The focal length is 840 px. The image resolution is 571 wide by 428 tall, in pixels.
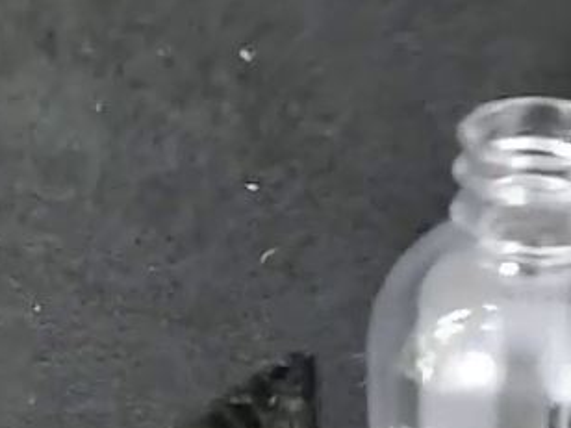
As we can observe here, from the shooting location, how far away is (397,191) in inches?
4.86

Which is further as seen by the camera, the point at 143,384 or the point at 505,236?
the point at 143,384

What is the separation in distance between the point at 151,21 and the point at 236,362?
6.0 cm

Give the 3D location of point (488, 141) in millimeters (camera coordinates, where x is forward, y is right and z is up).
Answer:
(111, 27, 10)

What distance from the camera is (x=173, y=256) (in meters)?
0.14

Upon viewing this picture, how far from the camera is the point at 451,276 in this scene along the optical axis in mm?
115

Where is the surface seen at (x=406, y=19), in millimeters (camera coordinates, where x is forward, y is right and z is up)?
(111, 16, 25)

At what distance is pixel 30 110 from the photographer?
134 mm

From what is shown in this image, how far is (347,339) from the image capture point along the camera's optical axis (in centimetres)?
13.9

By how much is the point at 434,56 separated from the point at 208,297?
57mm

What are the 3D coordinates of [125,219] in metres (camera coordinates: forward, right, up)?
(0.139, -0.025, -0.001)

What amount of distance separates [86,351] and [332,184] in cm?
6.0

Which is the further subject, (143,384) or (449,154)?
(143,384)

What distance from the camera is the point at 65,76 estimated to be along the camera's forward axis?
12.9cm

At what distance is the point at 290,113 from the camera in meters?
0.12

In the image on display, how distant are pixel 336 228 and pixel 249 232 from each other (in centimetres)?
1.4

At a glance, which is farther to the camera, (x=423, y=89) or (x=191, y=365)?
(x=191, y=365)

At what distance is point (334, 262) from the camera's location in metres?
0.13

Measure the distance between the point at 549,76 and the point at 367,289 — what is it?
0.04 metres

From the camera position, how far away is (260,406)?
0.380 feet
